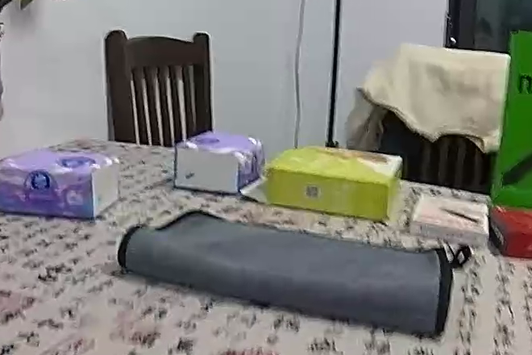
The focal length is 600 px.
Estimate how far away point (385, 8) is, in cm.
202.2
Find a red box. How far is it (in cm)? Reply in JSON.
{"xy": [517, 231], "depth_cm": 62.9}
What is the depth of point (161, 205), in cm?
78.4
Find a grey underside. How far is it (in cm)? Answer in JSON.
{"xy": [342, 279], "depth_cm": 48.7}
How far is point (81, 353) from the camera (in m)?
0.418
